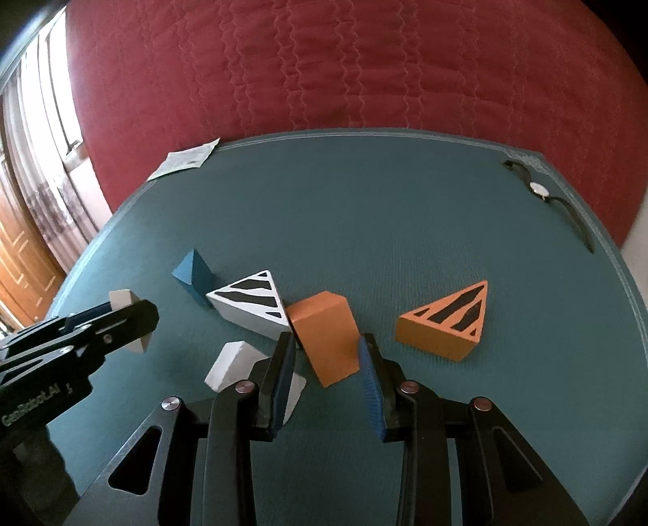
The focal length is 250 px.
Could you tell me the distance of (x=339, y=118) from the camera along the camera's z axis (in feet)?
1.191

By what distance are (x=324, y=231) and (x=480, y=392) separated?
16.4 centimetres

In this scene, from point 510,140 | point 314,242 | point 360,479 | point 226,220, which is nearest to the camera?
point 360,479

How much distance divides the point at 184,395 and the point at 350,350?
0.344 feet

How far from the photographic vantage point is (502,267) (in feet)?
0.519

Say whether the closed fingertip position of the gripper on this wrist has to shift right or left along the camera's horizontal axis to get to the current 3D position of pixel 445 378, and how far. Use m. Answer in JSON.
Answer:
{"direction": "right", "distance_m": 0.064}

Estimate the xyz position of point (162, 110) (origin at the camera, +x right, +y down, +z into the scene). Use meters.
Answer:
(-0.345, -0.348, 0.358)

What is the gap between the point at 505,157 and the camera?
0.281 m

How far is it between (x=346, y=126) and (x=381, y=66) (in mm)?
127

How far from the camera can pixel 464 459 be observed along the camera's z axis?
0.052 metres

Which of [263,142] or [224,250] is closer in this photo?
[224,250]

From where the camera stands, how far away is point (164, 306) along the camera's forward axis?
17.0 centimetres

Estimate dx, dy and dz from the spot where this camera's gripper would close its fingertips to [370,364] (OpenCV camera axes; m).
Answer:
(0.017, -0.001, -0.036)

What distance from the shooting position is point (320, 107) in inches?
13.87

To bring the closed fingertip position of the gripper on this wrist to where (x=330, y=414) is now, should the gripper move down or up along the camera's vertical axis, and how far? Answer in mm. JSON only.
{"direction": "down", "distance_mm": 35}

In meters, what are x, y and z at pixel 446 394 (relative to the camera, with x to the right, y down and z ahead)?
(0.064, 0.063, 0.111)

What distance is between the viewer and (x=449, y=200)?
21.5cm

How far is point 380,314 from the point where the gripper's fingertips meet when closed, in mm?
39

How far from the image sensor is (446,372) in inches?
4.67

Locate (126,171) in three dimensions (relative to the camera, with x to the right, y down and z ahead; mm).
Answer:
(-540, -281, 474)

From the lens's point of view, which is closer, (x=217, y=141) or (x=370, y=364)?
(x=370, y=364)

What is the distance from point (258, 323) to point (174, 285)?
10.7cm

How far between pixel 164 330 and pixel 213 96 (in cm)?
42.8

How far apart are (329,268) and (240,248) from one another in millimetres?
80

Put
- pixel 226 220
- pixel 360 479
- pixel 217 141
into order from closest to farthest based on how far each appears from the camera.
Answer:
pixel 360 479, pixel 226 220, pixel 217 141

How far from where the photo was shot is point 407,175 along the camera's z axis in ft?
0.826

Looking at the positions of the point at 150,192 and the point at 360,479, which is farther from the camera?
the point at 150,192
